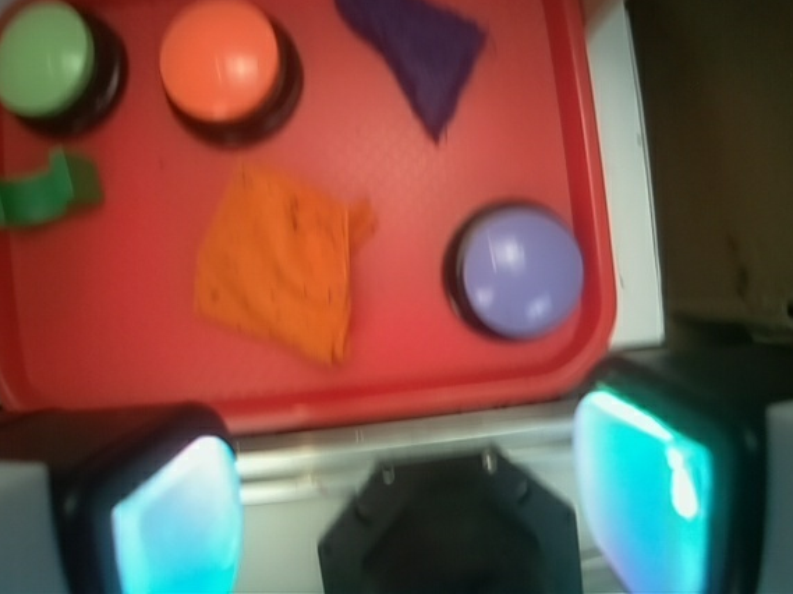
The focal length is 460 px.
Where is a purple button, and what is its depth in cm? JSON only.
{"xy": [517, 271], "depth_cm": 26.2}
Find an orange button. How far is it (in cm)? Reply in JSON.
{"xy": [219, 59], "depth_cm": 24.9}
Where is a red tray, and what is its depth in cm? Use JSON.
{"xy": [404, 385], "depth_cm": 28.4}
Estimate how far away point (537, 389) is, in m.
0.28
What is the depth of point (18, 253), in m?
0.27
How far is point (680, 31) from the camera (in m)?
0.28
